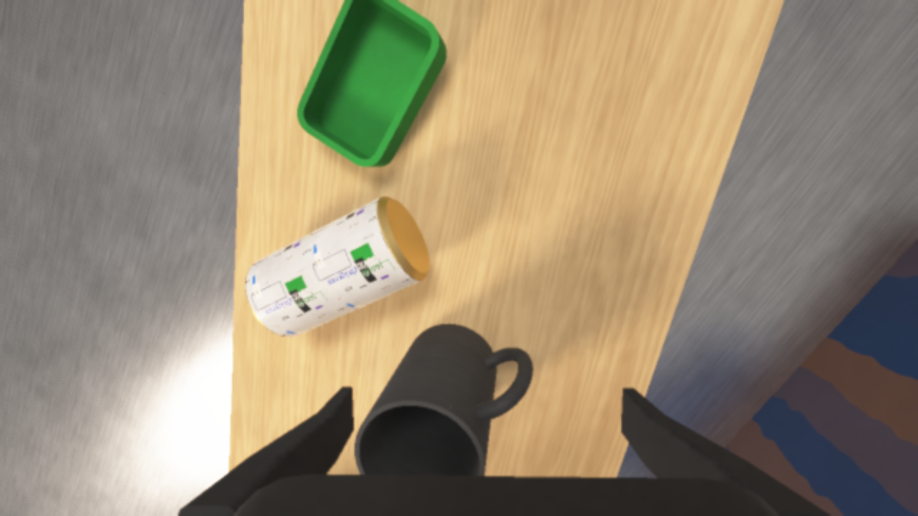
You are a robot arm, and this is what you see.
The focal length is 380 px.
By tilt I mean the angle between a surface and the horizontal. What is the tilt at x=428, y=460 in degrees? 90
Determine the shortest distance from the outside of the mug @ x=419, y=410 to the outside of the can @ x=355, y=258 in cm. 4.5
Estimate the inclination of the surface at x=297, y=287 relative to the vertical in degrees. 86
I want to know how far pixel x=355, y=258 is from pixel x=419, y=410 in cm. 14.6
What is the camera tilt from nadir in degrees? 16
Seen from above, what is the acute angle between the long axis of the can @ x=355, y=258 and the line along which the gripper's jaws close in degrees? 25
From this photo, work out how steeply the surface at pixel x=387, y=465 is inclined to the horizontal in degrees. 90
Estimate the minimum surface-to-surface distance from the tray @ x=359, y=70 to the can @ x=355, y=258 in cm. 2.3
